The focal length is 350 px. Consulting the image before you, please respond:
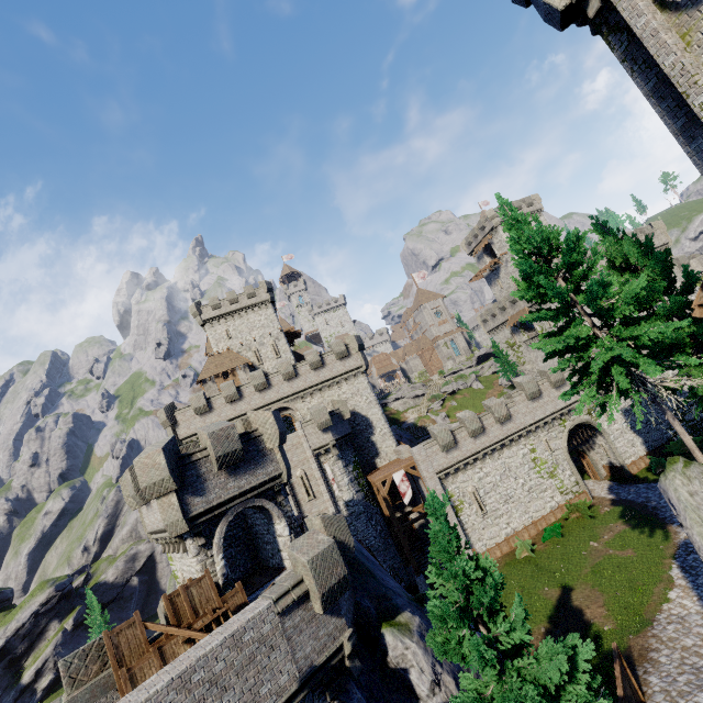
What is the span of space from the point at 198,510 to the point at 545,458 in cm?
3023

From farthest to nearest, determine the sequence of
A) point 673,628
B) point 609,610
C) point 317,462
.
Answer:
point 317,462
point 609,610
point 673,628

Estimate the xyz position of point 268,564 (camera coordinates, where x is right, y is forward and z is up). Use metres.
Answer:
(-4.48, 18.97, -11.47)

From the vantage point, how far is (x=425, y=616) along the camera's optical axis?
16047mm

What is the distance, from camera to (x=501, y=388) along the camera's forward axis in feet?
215

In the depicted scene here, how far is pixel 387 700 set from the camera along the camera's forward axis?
12.6m

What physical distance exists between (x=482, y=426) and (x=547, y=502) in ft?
28.8

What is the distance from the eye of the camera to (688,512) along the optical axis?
11883 mm

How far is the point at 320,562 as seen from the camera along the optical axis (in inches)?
486

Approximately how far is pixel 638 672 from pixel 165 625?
19378 mm

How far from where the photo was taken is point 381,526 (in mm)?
32188

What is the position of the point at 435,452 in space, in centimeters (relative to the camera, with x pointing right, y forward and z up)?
(734, 3069, -877)

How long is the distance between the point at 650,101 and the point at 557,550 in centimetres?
2894

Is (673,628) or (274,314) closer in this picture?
(673,628)

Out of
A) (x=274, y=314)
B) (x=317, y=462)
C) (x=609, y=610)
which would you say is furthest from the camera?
(x=274, y=314)

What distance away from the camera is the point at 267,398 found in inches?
1409

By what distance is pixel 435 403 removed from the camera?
65.4 meters

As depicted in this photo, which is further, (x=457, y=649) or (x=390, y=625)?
(x=390, y=625)

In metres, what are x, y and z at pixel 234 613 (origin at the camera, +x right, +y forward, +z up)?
(-4.64, 13.94, -10.39)

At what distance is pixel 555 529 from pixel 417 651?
2077 cm

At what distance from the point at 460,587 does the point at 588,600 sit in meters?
17.3

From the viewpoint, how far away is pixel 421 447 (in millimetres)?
30594

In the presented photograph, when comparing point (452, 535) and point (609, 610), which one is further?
point (609, 610)
